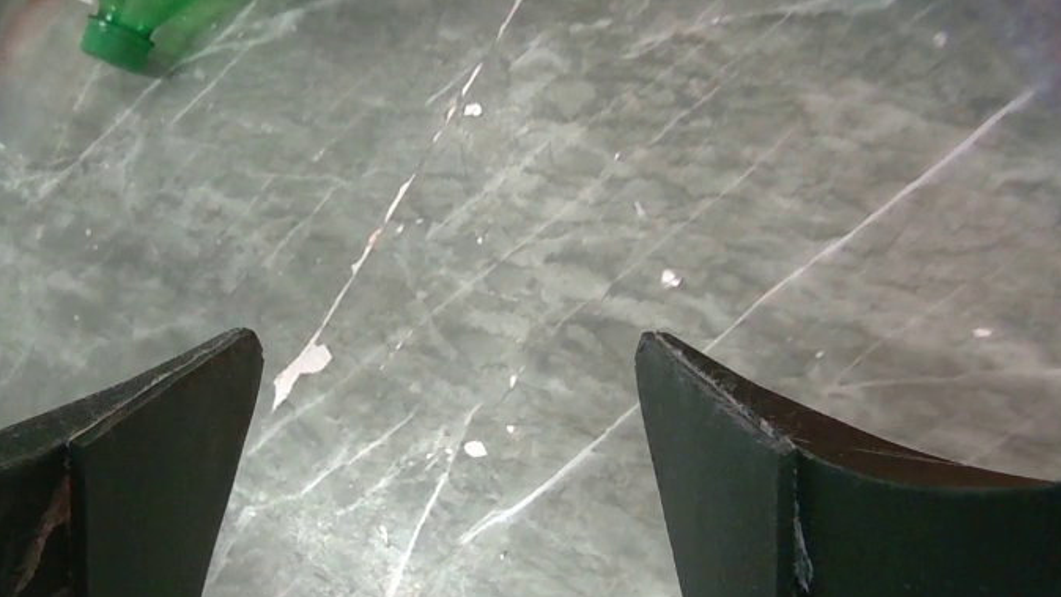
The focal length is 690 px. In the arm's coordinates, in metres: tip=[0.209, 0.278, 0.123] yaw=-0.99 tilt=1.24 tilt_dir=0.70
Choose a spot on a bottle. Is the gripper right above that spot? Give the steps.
Bottle: at (10, 3)
Spot straight below the gripper: (561, 412)
Gap right in the image: about -0.317 m
Gap up in the image: about 0.248 m
Image right, in the arm's axes = (cos(yaw), sin(yaw)) = (cos(-0.99), sin(-0.99)) = (0.549, -0.836)
Image up, in the arm's axes = (-sin(yaw), cos(yaw)) = (0.836, 0.549)
Move = gap right * image right + gap up * image up = -0.317 * (0.549, -0.836) + 0.248 * (0.836, 0.549) = (0.033, 0.401) m
Target = tip + move = (0.209, 0.278) + (0.033, 0.401) = (0.242, 0.679) m
Length of the move = sqrt(0.033^2 + 0.401^2) = 0.402 m
Lined up (within 0.02 m)? 0.402 >= 0.02, so no
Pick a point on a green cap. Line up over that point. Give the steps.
Green cap: at (117, 44)
Spot straight below the gripper: (561, 412)
Gap right in the image: about -0.208 m
Gap up in the image: about 0.183 m
Image right, in the arm's axes = (cos(yaw), sin(yaw)) = (cos(-0.99), sin(-0.99)) = (0.549, -0.836)
Image up, in the arm's axes = (-sin(yaw), cos(yaw)) = (0.836, 0.549)
Move = gap right * image right + gap up * image up = -0.208 * (0.549, -0.836) + 0.183 * (0.836, 0.549) = (0.039, 0.274) m
Target = tip + move = (0.209, 0.278) + (0.039, 0.274) = (0.248, 0.552) m
Length of the move = sqrt(0.039^2 + 0.274^2) = 0.277 m
Lined up to begin with (within 0.02 m)? 0.277 >= 0.02, so no
